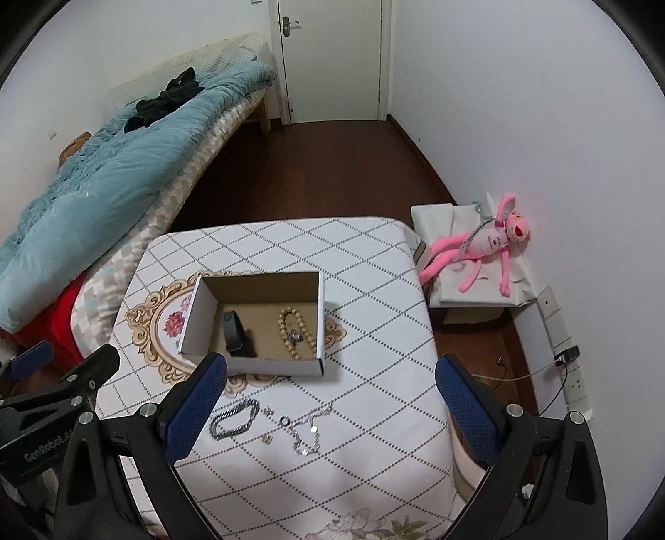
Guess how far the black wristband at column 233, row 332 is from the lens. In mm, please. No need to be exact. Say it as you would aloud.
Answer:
three hundred seven millimetres
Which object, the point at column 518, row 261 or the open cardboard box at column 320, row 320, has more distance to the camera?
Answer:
the point at column 518, row 261
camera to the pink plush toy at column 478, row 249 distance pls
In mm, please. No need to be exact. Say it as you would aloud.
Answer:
seven hundred twenty-three millimetres
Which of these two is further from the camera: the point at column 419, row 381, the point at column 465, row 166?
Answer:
the point at column 465, row 166
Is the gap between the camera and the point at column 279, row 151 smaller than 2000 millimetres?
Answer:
yes
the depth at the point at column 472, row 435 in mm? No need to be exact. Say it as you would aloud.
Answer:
sixty-eight millimetres
